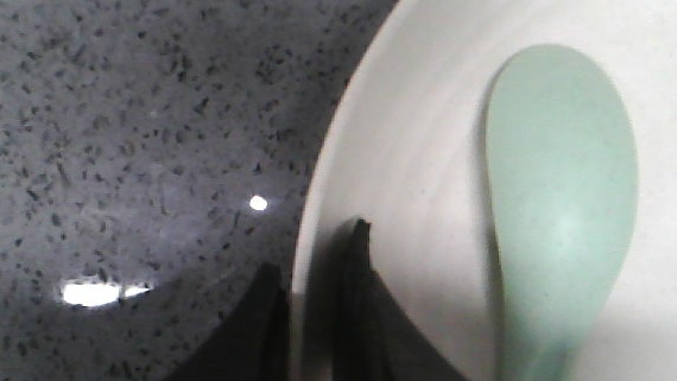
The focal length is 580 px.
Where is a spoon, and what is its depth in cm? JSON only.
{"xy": [561, 148], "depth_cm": 14.6}
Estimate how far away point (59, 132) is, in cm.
13.5
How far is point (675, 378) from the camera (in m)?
0.151
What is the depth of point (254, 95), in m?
0.139
